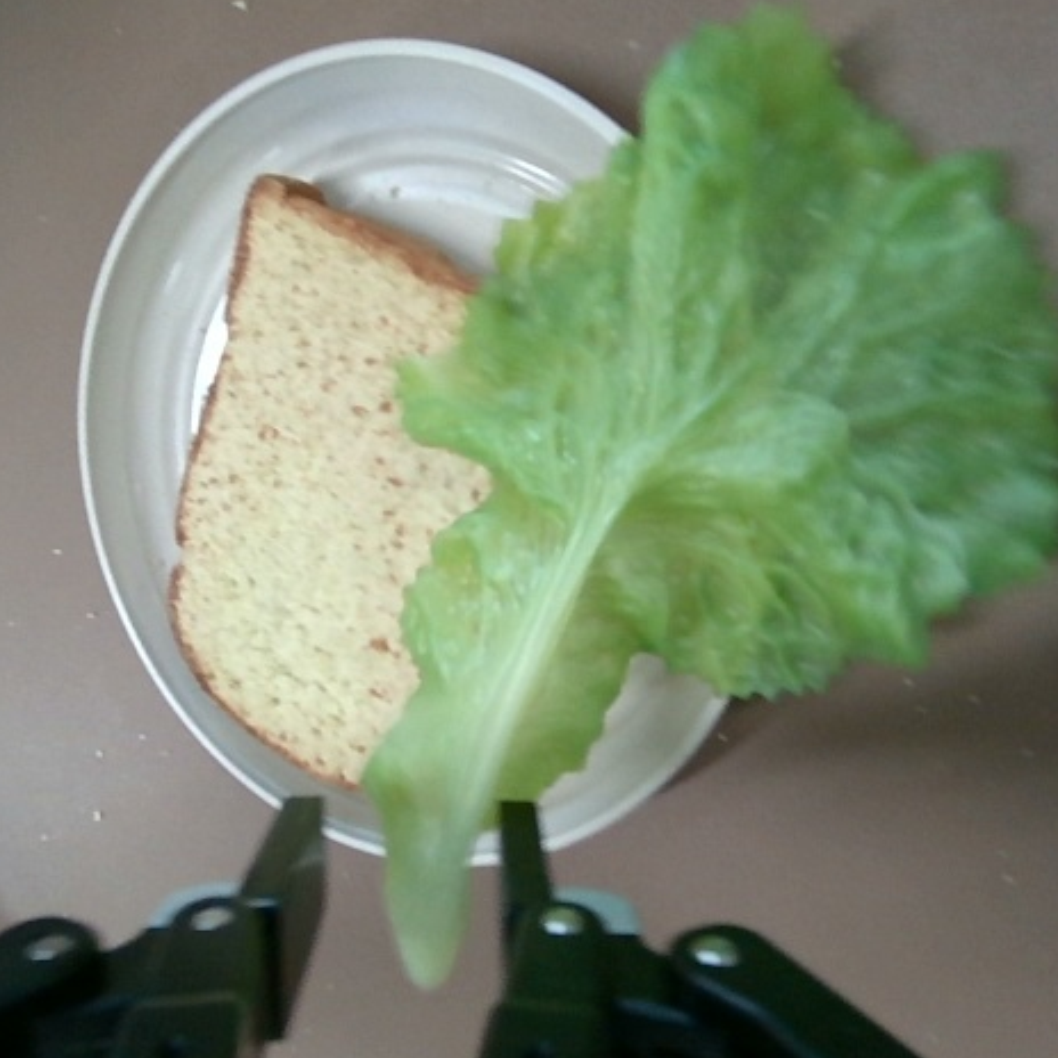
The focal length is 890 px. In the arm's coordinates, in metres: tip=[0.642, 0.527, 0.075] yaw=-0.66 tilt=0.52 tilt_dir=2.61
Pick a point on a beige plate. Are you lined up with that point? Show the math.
Beige plate: at (147, 327)
Spot straight below the gripper: (412, 853)
Offset right in the image ≈ -0.125 m
Offset up in the image ≈ 0.102 m
Image right, in the arm's axes = (cos(yaw), sin(yaw)) = (cos(-0.66), sin(-0.66)) = (0.790, -0.613)
Image up, in the arm's axes = (-sin(yaw), cos(yaw)) = (0.613, 0.790)
Move = offset right × image right + offset up × image up = -0.125 × (0.790, -0.613) + 0.102 × (0.613, 0.790) = (-0.036, 0.157) m
New position = tip + move = (0.642, 0.527) + (-0.036, 0.157) = (0.606, 0.684) m
Distance to move = √((-0.036)² + 0.157²) = 0.161 m
Lined up (within 0.02 m)? 0.161 ≥ 0.02, so no
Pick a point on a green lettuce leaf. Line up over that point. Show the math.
Green lettuce leaf: at (762, 418)
Spot straight below the gripper: (412, 853)
Offset right in the image ≈ 0.052 m
Offset up in the image ≈ 0.080 m
Image right, in the arm's axes = (cos(yaw), sin(yaw)) = (cos(-0.66), sin(-0.66)) = (0.790, -0.613)
Image up, in the arm's axes = (-sin(yaw), cos(yaw)) = (0.613, 0.790)
Move = offset right × image right + offset up × image up = 0.052 × (0.790, -0.613) + 0.080 × (0.613, 0.790) = (0.090, 0.031) m
New position = tip + move = (0.642, 0.527) + (0.090, 0.031) = (0.732, 0.558) m
Distance to move = √(0.090² + 0.031²) = 0.095 m
Already lined up (within 0.02 m)? 0.095 ≥ 0.02, so no
